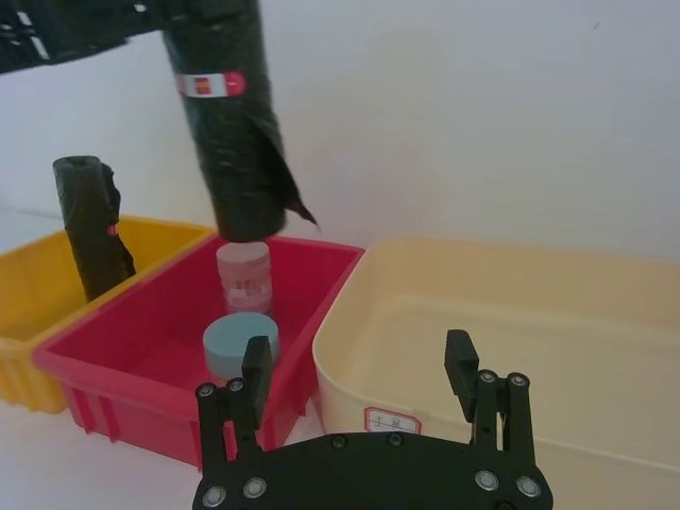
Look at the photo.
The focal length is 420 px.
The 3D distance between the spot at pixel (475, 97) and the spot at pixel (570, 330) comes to 0.262m.
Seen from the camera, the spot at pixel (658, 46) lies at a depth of 0.369m.
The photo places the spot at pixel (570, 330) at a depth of 0.429m.
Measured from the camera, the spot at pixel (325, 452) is 0.111m away.
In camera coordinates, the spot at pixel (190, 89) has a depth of 0.212m.
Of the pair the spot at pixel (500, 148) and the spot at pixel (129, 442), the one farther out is the spot at pixel (500, 148).
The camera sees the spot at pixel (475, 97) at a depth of 0.434m.
